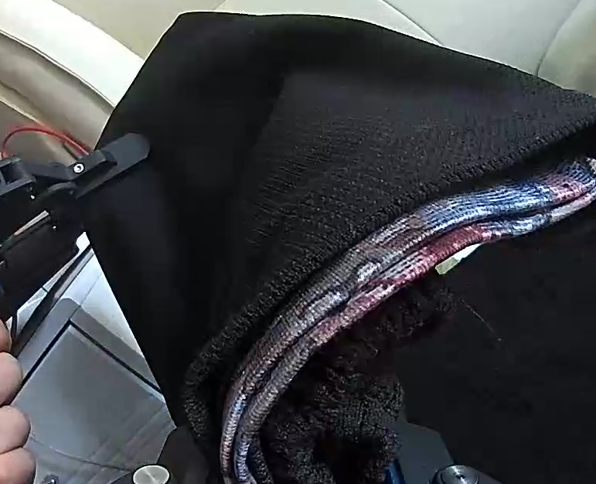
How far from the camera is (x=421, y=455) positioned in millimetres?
86

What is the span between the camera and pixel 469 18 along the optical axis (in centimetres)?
48.1

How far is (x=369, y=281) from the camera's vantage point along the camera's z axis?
0.077 meters

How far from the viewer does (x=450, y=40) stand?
0.482m

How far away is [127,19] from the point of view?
1.641 feet

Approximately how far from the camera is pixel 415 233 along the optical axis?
0.078 metres

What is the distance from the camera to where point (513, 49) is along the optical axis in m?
0.483

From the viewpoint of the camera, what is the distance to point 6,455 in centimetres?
16.2

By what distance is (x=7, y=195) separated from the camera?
0.161 m
